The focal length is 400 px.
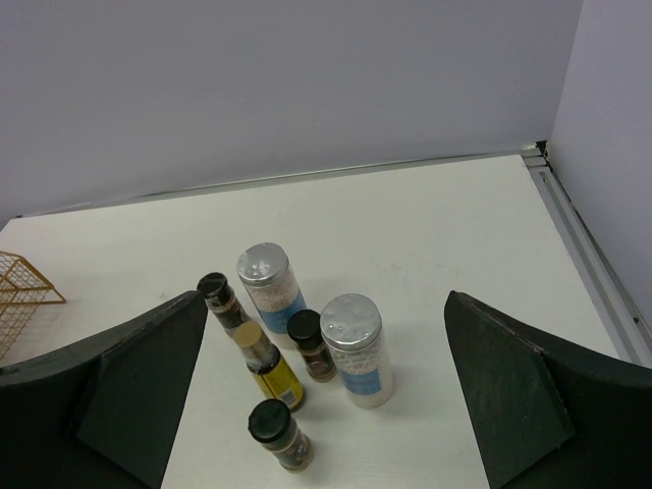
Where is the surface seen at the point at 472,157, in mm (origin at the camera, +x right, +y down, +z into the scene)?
(286, -163, 763)

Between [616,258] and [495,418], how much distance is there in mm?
580

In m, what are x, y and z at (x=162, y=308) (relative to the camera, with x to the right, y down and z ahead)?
(-0.050, 0.020, 0.124)

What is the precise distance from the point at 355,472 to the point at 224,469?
0.147 m

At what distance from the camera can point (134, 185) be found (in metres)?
0.876

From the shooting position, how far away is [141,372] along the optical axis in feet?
0.330

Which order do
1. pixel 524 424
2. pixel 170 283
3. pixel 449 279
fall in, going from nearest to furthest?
pixel 524 424, pixel 449 279, pixel 170 283

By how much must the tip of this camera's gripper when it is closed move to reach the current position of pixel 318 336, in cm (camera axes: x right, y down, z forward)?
(-0.4, 7.9, 28.0)

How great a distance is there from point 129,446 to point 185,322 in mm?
42

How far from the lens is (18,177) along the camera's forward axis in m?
0.873

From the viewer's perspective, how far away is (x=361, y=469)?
41.9 centimetres

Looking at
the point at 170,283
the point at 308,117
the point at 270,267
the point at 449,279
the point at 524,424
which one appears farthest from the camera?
the point at 308,117

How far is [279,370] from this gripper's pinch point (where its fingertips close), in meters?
0.289

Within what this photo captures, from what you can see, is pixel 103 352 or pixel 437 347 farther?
pixel 437 347

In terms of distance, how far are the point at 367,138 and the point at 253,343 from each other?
0.506 meters

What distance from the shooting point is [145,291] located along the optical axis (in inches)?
26.09

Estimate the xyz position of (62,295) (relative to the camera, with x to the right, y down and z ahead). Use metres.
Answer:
(-0.457, 0.093, 0.698)

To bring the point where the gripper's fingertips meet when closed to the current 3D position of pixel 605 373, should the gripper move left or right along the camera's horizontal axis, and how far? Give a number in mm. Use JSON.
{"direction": "right", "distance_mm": 50}

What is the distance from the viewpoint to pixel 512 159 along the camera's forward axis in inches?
27.92

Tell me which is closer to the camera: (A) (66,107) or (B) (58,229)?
(A) (66,107)

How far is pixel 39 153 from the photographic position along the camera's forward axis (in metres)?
0.820

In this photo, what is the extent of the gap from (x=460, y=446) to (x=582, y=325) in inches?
8.33

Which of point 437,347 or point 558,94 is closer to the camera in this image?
point 437,347

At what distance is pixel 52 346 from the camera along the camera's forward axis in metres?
0.621

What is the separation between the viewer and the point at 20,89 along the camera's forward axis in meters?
0.715

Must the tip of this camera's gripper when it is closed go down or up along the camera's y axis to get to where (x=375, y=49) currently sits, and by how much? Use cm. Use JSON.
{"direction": "up", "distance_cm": 33.0}

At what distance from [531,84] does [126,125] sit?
0.732 metres
